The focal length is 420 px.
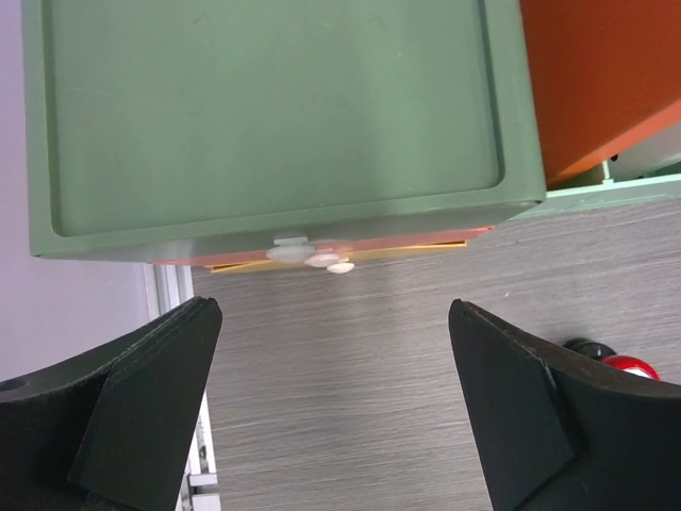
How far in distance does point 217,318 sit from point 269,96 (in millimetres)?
82

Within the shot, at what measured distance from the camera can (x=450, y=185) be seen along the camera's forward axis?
0.14m

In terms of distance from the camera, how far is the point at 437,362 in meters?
0.35

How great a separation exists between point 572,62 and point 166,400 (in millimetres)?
253

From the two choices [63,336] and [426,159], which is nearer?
[426,159]

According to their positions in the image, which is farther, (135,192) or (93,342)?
(93,342)

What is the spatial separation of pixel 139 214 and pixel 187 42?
2.61 inches

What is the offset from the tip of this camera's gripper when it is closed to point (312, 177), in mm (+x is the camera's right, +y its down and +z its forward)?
(-7, -46, -5)

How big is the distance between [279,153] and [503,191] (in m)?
0.08

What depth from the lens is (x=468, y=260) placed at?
34.9 centimetres

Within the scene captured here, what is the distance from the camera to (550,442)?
0.08 meters

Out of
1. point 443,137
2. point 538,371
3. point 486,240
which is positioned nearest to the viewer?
point 538,371

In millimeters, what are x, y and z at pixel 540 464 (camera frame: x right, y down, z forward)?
(40, 42, 84)

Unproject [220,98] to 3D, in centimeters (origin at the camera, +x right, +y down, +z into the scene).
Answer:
(-4.4, -5.7, 15.0)

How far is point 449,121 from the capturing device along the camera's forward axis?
13.9 cm

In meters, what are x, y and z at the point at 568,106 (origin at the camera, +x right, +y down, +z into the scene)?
(0.132, -0.088, 0.240)

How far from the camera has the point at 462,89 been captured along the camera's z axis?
0.455ft

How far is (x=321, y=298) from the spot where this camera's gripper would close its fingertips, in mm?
215

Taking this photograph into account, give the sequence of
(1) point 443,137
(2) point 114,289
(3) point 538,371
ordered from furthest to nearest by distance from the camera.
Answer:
1. (2) point 114,289
2. (1) point 443,137
3. (3) point 538,371

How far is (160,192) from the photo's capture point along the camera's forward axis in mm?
151

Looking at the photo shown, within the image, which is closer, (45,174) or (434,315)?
(45,174)

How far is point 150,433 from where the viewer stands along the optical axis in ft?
0.32

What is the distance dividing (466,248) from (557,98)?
13.6 cm

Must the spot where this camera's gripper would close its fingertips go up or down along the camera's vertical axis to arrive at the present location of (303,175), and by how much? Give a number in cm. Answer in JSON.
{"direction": "up", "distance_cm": 4.7}

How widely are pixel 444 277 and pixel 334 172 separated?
230 mm

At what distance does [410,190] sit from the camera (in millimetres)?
140

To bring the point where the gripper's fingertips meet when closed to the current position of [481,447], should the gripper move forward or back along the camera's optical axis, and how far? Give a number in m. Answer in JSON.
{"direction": "back", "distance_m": 0.032}
